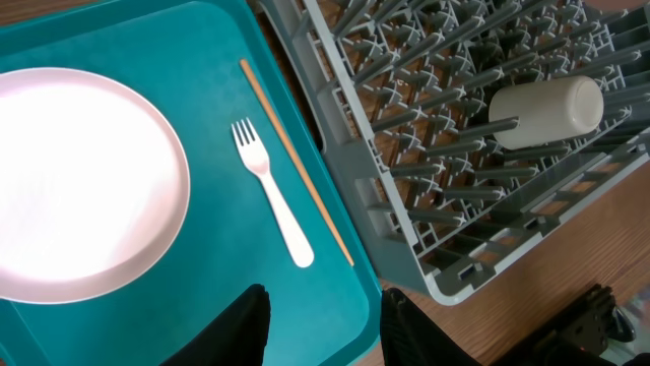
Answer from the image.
Question: What three-part shift, in the hand's frame, reaches the teal tray seen at 166,45, in millimeters? Tell me briefly.
Answer: Travel 148mm left, 54mm up and 257mm forward.

Question: Q: how far are the fingertips from the thin chopstick seen at 245,65, in millimeters? Tell me briefly.
Answer: Around 282mm to the thin chopstick seen at 245,65.

Question: Still short of the pale pink plate seen at 95,173 after the jaws advance 77mm straight ahead? (yes/no)
Answer: yes

Question: With a tolerance of 50mm, is the gripper pointed at the white fork seen at 254,154? (yes/no)
Answer: no

